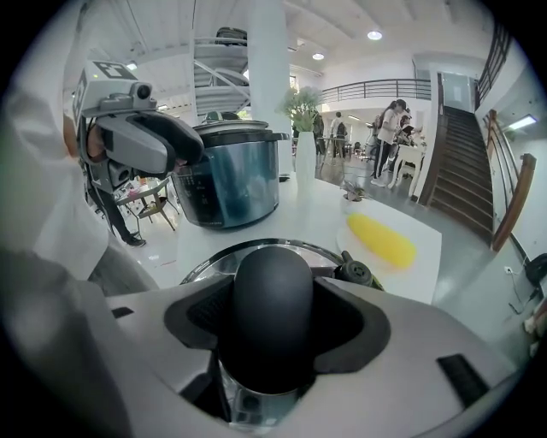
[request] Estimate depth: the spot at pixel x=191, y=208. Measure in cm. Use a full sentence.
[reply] The distance from the camera to the spot at pixel x=191, y=208 is 22.6 cm.
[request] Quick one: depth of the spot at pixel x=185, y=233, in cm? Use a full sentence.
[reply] The spot at pixel x=185, y=233 is at a depth of 29.1 cm.
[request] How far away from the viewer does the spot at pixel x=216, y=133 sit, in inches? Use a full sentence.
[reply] The spot at pixel x=216, y=133 lies at roughly 6.9 in from the camera.
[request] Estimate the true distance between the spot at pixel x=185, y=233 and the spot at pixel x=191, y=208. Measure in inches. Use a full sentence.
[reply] The actual distance between the spot at pixel x=185, y=233 and the spot at pixel x=191, y=208 is close to 4.3 in.
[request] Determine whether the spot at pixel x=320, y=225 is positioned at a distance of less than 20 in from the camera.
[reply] yes
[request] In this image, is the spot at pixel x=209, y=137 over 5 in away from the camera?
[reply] yes
